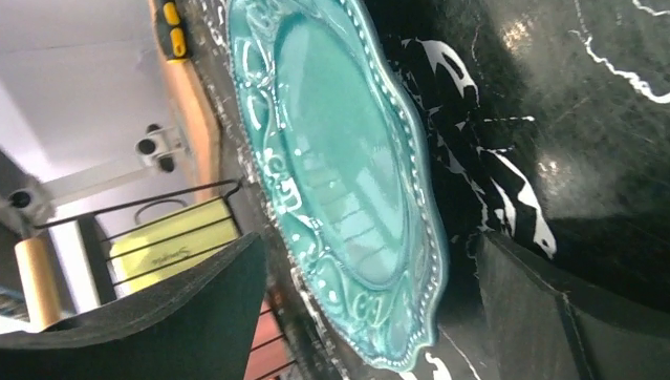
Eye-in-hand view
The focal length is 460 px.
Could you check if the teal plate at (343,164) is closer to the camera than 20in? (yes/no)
yes
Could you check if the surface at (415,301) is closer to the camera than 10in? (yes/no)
yes
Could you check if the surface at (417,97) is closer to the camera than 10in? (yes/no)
yes
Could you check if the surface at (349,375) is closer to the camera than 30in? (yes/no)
yes
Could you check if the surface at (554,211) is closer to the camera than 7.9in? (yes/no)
yes
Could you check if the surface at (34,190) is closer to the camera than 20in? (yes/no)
no
